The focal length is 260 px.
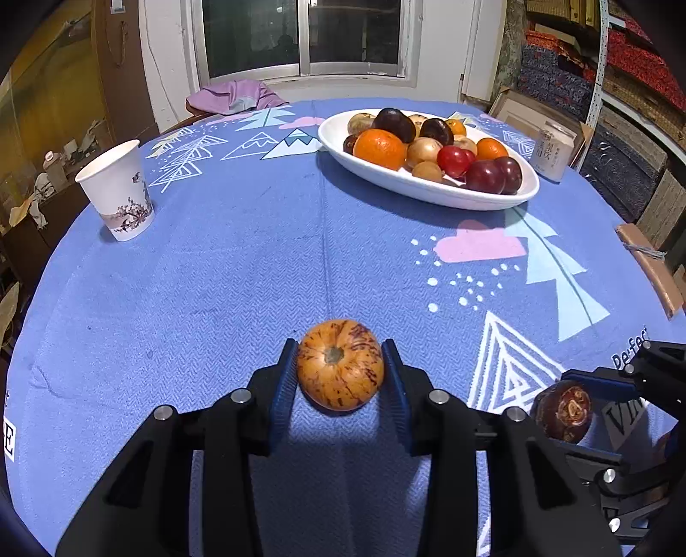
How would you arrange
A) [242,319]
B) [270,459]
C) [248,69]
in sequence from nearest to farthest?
[270,459]
[242,319]
[248,69]

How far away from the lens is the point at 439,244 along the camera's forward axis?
18.7 centimetres

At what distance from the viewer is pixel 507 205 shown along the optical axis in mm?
185

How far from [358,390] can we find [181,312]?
0.121 metres

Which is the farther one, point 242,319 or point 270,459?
point 242,319

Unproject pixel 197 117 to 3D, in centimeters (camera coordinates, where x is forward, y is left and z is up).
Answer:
(81.0, 58.0, 67.5)

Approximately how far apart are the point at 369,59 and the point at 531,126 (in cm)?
93.1

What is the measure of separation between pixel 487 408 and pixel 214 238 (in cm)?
21.9

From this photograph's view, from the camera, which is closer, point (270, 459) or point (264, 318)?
point (270, 459)

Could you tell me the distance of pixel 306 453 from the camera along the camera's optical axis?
3.90 inches

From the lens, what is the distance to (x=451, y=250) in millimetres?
183

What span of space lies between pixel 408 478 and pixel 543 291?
0.164 metres

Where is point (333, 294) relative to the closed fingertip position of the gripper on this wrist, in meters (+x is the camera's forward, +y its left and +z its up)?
(0.027, 0.003, 0.028)

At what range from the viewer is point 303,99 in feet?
3.617

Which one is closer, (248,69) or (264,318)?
(264,318)

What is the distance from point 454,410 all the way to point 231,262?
162 millimetres

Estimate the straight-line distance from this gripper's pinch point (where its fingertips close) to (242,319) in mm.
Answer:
58

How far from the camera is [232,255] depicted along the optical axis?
17.8 cm

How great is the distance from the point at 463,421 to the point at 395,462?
53mm

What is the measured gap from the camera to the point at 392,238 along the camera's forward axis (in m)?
0.190

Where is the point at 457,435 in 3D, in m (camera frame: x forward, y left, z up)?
(0.058, -0.033, -0.042)

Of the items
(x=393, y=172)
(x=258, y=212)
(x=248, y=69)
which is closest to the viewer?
(x=393, y=172)

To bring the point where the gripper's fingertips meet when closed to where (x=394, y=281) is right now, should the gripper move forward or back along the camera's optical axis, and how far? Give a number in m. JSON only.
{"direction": "forward", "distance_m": 0.033}

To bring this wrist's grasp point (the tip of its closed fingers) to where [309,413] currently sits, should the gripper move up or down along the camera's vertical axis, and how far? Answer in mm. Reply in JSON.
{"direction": "down", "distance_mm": 27}

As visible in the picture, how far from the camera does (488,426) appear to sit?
6.4cm

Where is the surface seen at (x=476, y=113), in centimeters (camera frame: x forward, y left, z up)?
(48.8, -34.2, 41.8)

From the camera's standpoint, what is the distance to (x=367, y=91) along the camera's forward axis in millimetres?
1109
